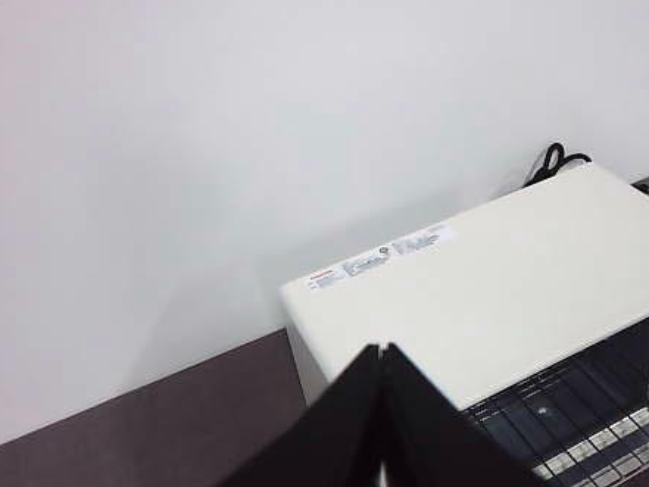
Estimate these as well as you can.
Camera distance of the spot at pixel x=115, y=119?
=> 66.5 centimeters
Camera distance of the spot at pixel x=105, y=303?
=> 76.8 centimeters
Camera distance of the spot at pixel x=592, y=49?
=> 82.9 centimeters
Camera distance of the spot at pixel x=171, y=387?
=> 83.7 centimeters
Camera distance of the spot at pixel x=573, y=116?
=> 87.5 centimeters
Camera distance of the spot at pixel x=215, y=381?
=> 83.0 centimeters
Depth reading at the spot at pixel x=221, y=221?
=> 76.6 centimeters
